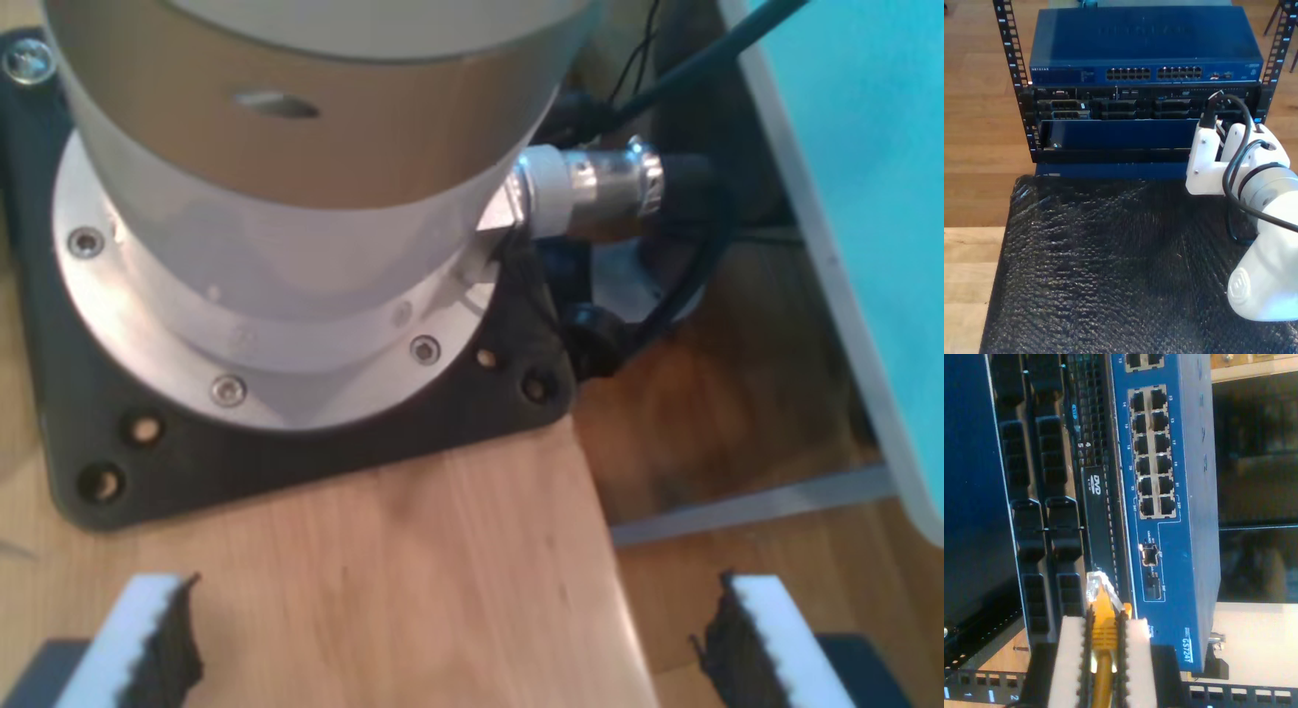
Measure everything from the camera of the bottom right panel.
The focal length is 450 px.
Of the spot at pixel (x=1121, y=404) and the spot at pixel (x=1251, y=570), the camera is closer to the spot at pixel (x=1121, y=404).
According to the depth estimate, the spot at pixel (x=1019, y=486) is 0.32 m from the camera.
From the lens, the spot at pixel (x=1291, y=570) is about 2.76 m away.
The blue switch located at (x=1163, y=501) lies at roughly 0.31 m from the camera.
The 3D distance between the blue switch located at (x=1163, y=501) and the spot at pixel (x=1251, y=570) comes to 2.64 m.
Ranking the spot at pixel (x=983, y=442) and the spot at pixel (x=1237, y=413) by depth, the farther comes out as the spot at pixel (x=1237, y=413).
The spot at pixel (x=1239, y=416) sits 2.65 m from the camera.
